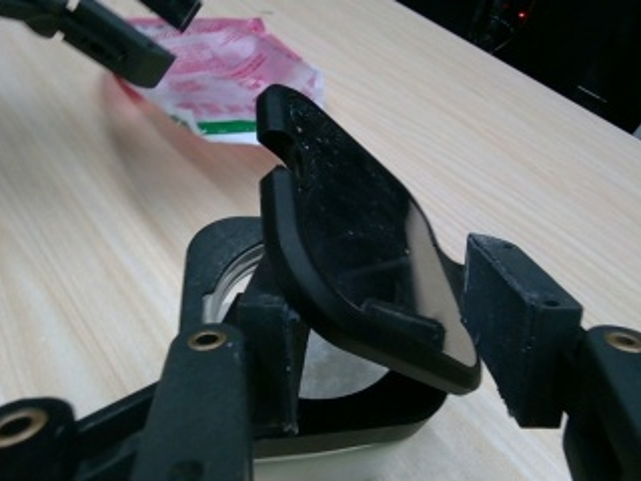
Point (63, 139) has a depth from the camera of 286 millimetres.
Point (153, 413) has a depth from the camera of 54 millimetres.
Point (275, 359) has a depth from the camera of 74 millimetres.
